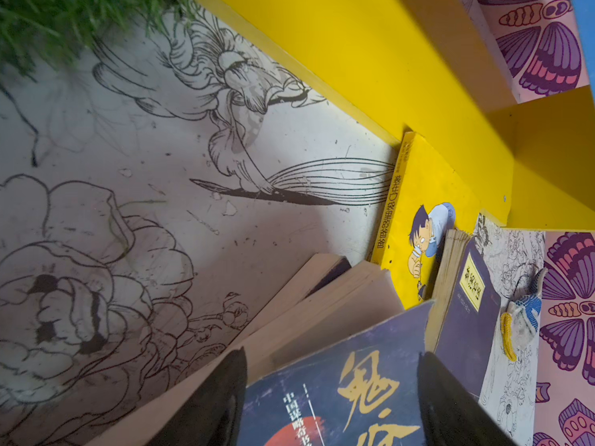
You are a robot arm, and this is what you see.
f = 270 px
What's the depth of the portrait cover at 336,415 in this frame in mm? 132 mm
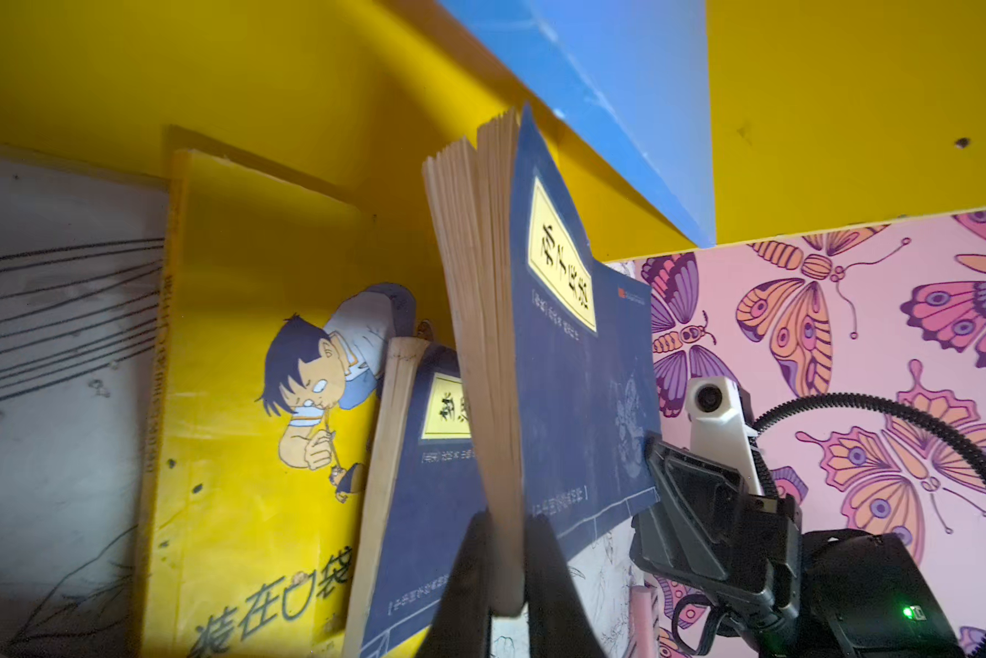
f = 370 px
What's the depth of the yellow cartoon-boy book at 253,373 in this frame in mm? 136 mm
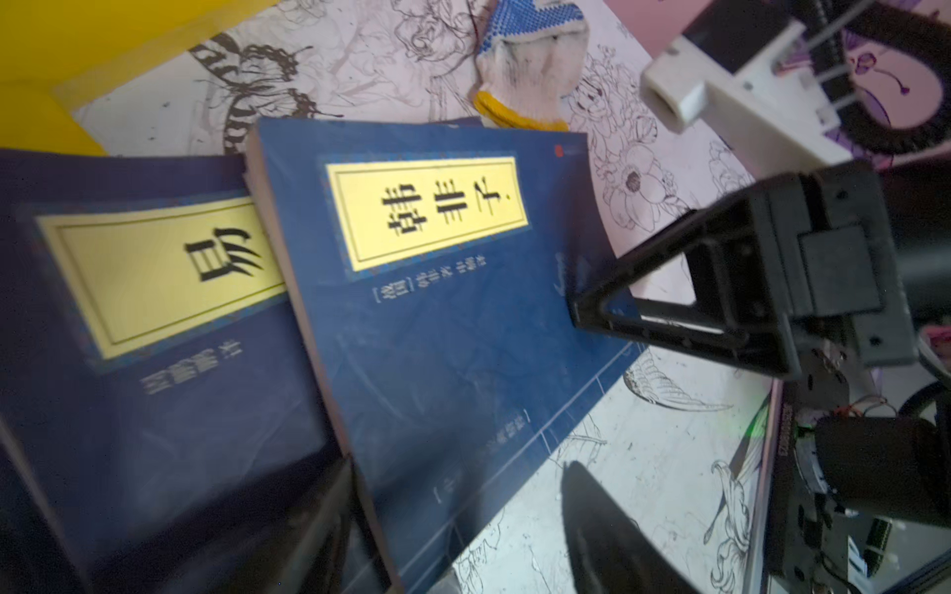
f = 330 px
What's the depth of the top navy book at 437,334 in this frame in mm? 119 mm
